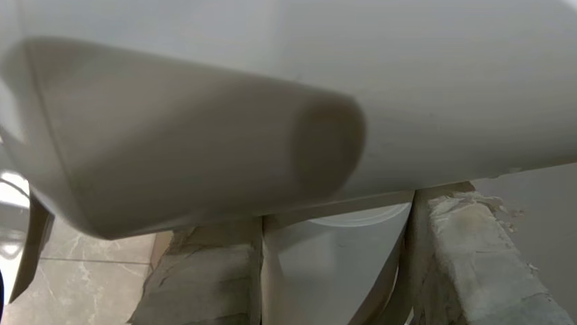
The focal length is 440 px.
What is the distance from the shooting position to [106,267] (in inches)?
43.60

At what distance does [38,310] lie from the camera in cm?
105.0

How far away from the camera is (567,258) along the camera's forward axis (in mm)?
1023

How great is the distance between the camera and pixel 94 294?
1.099 meters

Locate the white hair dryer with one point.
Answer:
(290, 40)

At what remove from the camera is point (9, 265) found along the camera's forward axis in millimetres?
799
